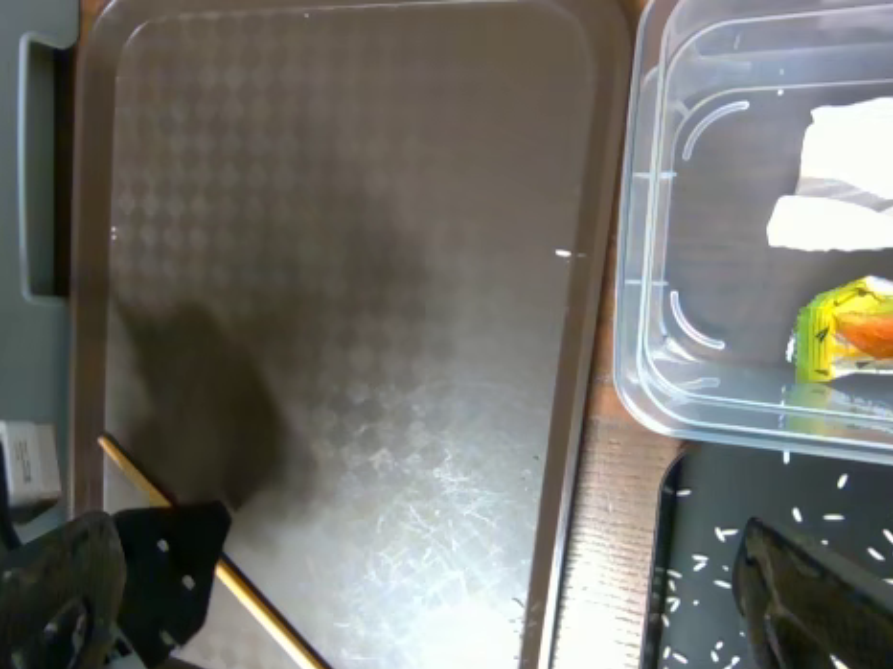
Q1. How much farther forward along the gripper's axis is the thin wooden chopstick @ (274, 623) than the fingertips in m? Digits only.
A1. 0.184

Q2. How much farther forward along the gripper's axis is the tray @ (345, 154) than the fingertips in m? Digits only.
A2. 0.252

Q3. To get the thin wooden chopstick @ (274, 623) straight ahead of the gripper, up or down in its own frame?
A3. down

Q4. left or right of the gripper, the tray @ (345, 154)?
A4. left

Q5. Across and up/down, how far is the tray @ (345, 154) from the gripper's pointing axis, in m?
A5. left by 0.039 / up by 0.027

